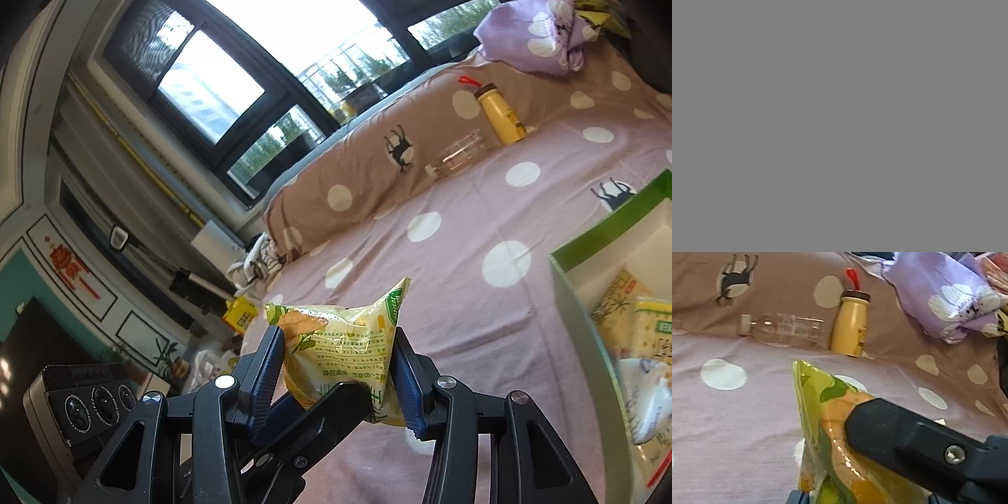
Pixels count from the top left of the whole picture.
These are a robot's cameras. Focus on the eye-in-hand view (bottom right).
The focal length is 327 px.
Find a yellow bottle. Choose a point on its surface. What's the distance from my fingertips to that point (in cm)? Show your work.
Where the fingertips would meet: pixel (874, 503), depth ≈ 13.1 cm
Yellow bottle: pixel (851, 324), depth ≈ 65.8 cm
Ahead = object depth − fingertip depth = 65.8 − 13.1 = 52.7 cm
Right of the fingertips ≈ -4.8 cm
Down from the fingertips ≈ -23.0 cm
Total distance = √(ahead² + right² + down²) = √(52.7² + (-4.8)² + (-23.0)²) = 57.7 cm
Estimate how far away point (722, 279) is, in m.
0.525
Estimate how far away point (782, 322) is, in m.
0.597
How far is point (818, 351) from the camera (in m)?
0.618
